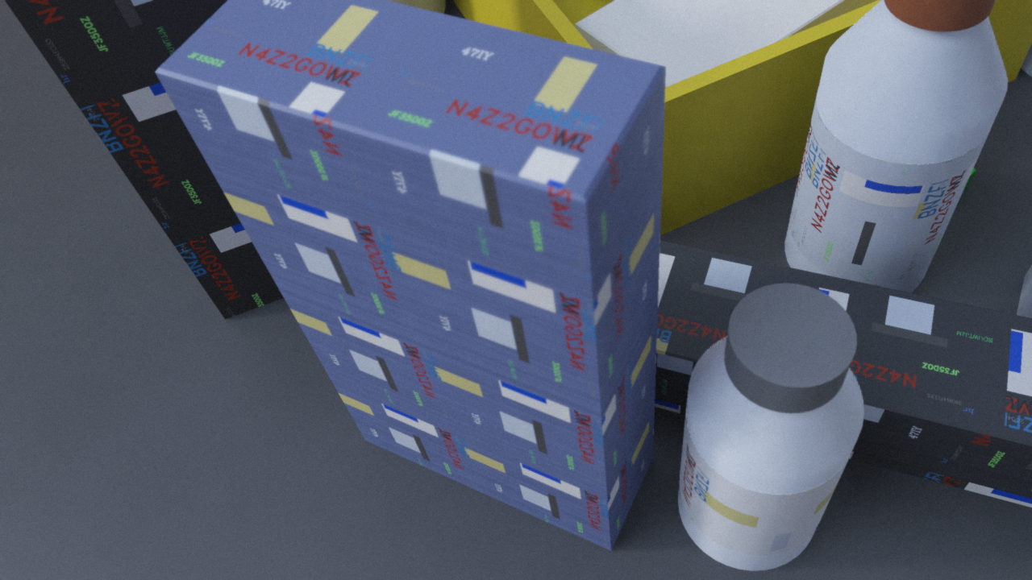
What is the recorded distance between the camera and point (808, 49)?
0.32 meters

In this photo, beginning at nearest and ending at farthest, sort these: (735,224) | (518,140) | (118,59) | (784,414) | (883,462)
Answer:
(518,140) → (784,414) → (118,59) → (883,462) → (735,224)

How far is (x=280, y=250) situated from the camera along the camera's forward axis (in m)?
0.23

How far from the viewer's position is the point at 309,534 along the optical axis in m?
0.31

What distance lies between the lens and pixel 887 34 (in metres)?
0.26

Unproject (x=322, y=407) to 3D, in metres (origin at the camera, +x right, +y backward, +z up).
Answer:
(-0.075, -0.340, -0.046)

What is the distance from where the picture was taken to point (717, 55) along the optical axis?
0.38 m

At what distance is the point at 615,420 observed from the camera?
9.11 inches

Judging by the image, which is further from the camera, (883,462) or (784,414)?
(883,462)

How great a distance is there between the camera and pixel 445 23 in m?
0.18

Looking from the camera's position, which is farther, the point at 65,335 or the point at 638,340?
the point at 65,335

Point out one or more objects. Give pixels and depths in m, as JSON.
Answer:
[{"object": "bottle", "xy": [769, 427], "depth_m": 0.218}]

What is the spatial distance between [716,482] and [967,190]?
0.20 meters

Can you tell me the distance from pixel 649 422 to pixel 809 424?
0.234 feet

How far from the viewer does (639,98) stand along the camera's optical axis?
0.534 ft

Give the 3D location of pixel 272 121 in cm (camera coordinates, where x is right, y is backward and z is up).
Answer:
(-5.0, -17.8, 3.4)

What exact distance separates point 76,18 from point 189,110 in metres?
0.09

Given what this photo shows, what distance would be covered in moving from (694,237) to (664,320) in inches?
3.17
